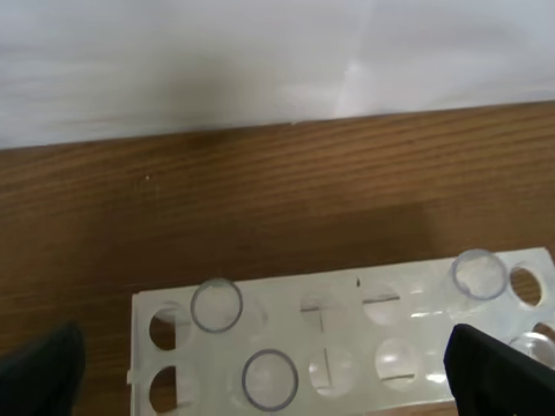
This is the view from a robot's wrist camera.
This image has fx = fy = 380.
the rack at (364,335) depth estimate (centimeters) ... 15.1
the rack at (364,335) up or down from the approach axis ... down
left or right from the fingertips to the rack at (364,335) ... right
